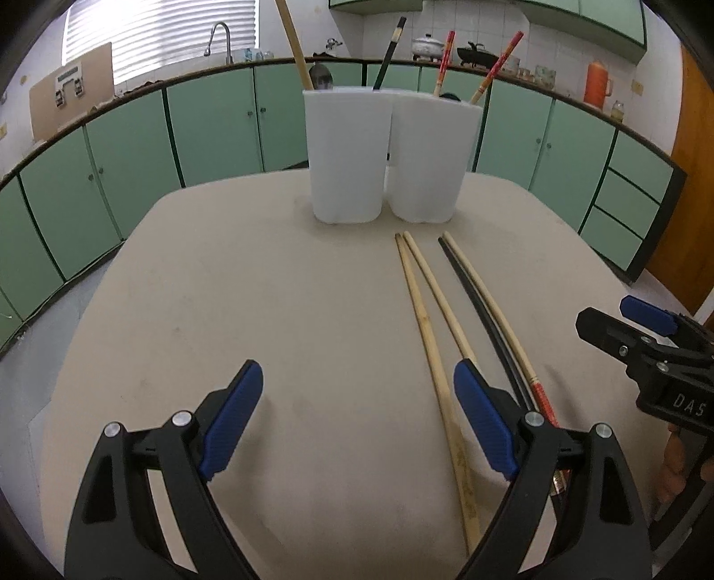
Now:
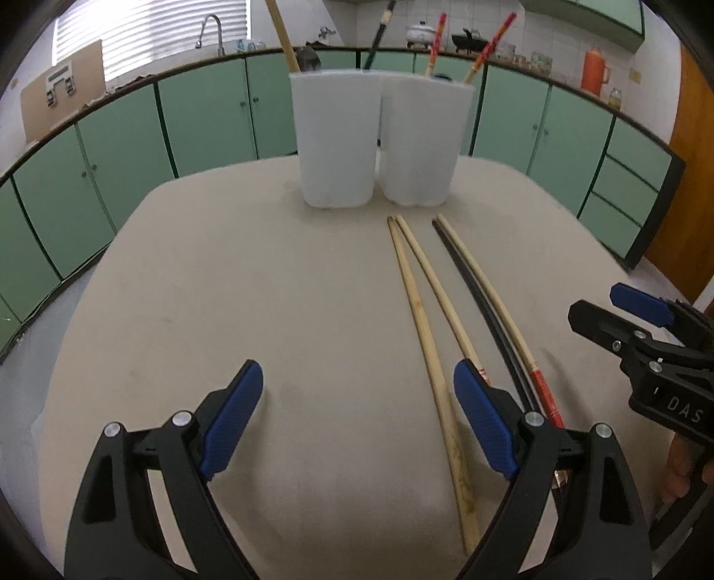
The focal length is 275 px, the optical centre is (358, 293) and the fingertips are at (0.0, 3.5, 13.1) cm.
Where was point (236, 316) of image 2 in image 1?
[243, 324]
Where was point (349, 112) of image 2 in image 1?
[361, 131]
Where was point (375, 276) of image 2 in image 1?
[384, 290]
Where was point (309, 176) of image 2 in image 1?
[319, 192]
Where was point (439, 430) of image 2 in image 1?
[444, 438]
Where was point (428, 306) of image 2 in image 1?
[434, 319]
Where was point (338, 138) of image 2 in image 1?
[350, 156]
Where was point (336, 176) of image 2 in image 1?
[346, 192]
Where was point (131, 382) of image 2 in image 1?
[137, 388]
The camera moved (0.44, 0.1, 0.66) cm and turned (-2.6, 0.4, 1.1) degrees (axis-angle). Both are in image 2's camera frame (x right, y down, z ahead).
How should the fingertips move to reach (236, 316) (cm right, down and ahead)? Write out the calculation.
Same point in image 1: (243, 324)
Lens distortion: too large to triangulate
Depth ≈ 15.6 cm
Right of the camera ≈ -7.5 cm
Down from the camera ≈ 1.4 cm
Offset = (right, down, depth) - fingertips = (-7.5, 1.4, 15.6) - (0.0, 3.5, 13.1) = (-7.5, -2.1, 2.5) cm
Would closing now pinch that exact spot? no
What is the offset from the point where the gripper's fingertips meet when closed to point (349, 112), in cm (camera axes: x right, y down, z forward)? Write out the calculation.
Same point in image 1: (361, 131)
Lens distortion: too large to triangulate
Depth ≈ 17.4 cm
Right of the camera ≈ -0.7 cm
Down from the camera ≈ -13.5 cm
Offset = (right, down, depth) - fingertips = (-0.7, -13.5, 17.4) - (0.0, 3.5, 13.1) = (-0.7, -17.0, 4.3) cm
Would closing now pinch that exact spot? no
